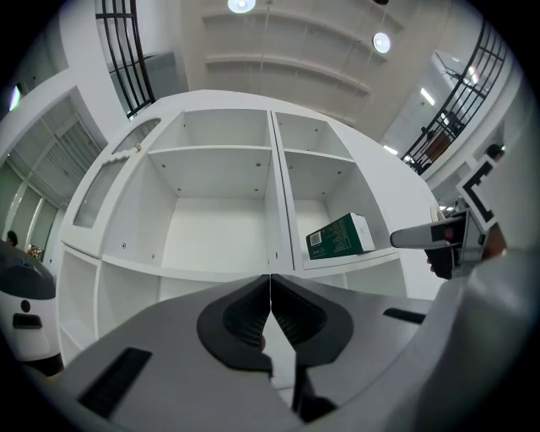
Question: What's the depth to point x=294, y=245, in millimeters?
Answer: around 216 mm

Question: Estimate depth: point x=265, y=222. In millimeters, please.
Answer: around 494 mm

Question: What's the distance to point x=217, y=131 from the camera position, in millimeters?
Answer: around 529 mm

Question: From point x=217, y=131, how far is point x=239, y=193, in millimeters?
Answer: around 348 mm

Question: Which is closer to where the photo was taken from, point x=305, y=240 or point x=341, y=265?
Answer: point x=341, y=265

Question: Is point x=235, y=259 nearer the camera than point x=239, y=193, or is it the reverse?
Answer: point x=235, y=259

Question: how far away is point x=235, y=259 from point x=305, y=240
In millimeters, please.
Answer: around 265 mm

